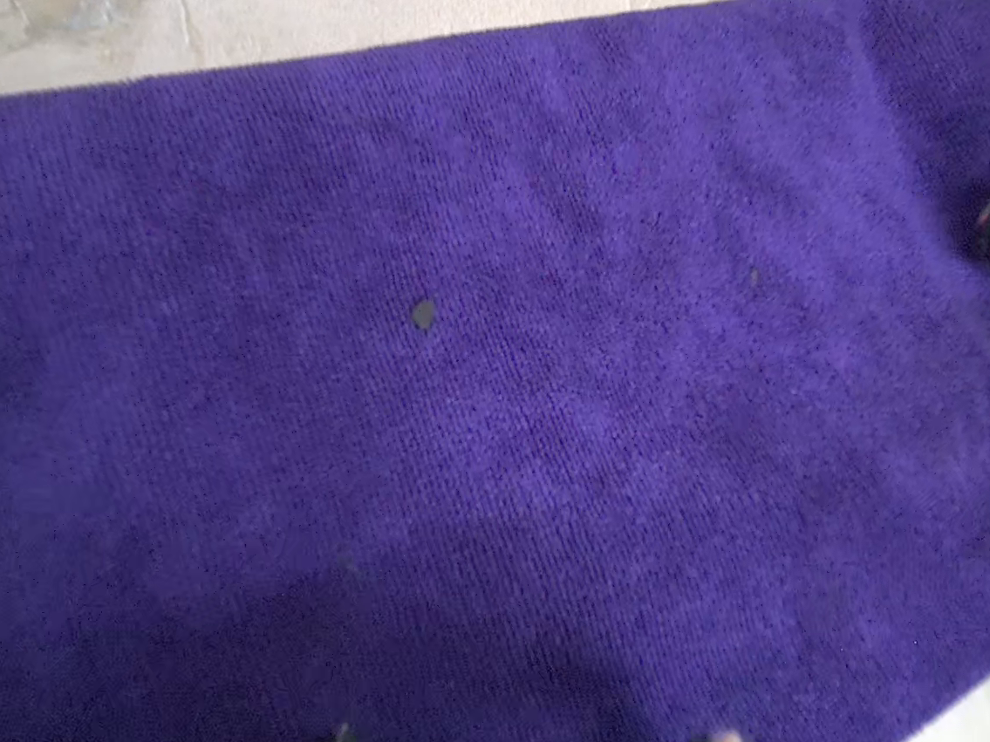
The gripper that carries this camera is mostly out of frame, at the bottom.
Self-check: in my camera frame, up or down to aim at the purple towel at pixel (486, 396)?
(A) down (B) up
B
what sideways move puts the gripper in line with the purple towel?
5 millimetres left
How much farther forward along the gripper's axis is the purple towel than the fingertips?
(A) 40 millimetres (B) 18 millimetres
A
